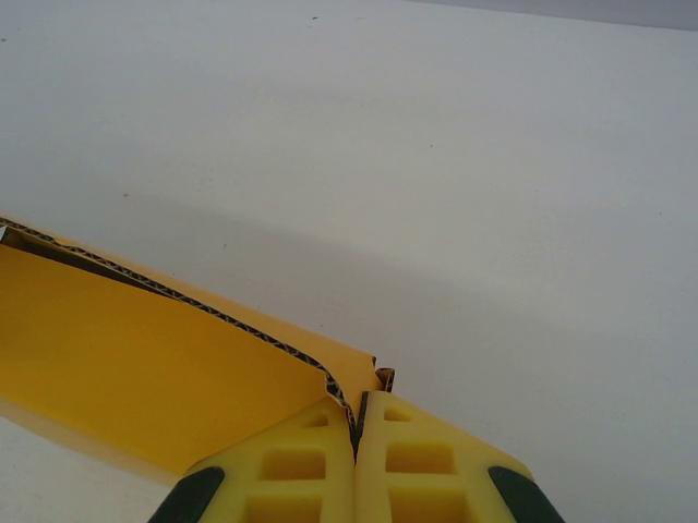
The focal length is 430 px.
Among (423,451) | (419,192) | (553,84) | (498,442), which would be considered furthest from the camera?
(553,84)

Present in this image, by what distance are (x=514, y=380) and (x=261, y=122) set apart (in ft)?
0.82

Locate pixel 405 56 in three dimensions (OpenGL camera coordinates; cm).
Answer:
(4.7, 17.8, -36.8)

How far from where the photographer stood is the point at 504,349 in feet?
0.72

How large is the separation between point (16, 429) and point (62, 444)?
26 millimetres

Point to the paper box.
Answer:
[143,361]

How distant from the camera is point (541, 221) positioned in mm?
264

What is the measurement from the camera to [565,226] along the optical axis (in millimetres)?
261

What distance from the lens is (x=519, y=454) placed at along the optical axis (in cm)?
19.1

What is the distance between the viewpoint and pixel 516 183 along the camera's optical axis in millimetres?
282

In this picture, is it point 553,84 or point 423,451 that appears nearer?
point 423,451

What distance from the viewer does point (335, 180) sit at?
0.946 feet

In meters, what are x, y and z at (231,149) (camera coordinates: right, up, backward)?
(-0.087, 0.081, -0.310)

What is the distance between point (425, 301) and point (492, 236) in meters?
0.06

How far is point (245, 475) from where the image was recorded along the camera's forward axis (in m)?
0.06

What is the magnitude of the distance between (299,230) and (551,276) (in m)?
0.15

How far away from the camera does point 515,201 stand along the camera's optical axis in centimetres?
27.4

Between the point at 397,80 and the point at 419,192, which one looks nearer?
the point at 419,192
